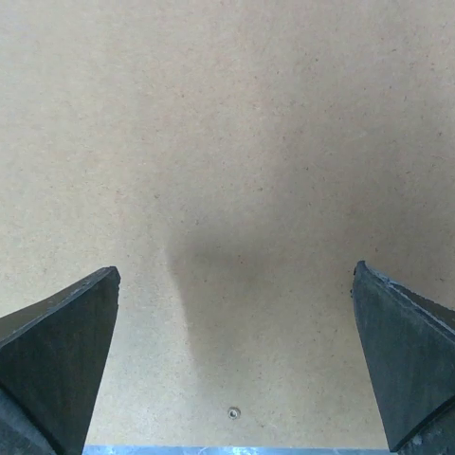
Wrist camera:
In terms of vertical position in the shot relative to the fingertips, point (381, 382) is further down.
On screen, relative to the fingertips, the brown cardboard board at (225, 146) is higher.
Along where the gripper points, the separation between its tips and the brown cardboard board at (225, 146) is 6 cm.
